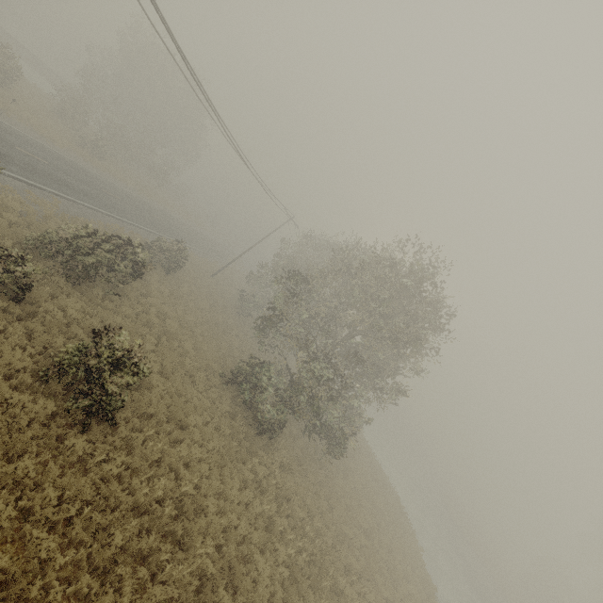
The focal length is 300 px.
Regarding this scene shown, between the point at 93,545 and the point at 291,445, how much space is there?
14.2 m

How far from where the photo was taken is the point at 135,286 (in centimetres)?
1853

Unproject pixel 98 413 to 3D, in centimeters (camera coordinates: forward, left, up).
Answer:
(976, 657, -361)

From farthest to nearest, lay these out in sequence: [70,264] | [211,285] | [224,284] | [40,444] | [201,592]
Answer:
[224,284] → [211,285] → [70,264] → [201,592] → [40,444]

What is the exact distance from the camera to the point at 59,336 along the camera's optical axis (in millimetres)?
11219

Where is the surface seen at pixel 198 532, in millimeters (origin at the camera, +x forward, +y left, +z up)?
(9766, 3342, -7492)

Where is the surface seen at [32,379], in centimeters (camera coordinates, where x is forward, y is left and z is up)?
(941, 840, -243)

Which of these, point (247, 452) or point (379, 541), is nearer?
point (247, 452)

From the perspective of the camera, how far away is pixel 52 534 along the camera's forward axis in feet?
24.0

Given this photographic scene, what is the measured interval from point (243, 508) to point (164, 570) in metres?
4.18

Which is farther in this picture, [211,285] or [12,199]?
[211,285]

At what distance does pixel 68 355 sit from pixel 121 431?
346 cm

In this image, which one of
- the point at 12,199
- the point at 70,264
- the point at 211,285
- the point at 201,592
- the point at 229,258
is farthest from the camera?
the point at 229,258

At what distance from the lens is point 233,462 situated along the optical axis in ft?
47.7

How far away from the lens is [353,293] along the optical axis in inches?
741

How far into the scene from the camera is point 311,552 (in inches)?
537

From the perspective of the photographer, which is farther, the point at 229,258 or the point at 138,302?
the point at 229,258

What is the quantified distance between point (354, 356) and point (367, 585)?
38.8 ft

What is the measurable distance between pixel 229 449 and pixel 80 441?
7.04 metres

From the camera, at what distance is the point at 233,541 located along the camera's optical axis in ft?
35.5
